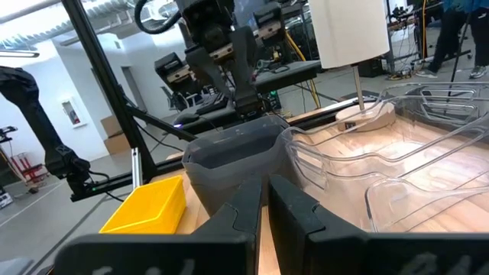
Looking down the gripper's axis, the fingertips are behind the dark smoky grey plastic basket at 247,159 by 11.1in.
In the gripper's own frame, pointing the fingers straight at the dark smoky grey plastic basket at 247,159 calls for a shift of 0.2in left and 4.8in down.
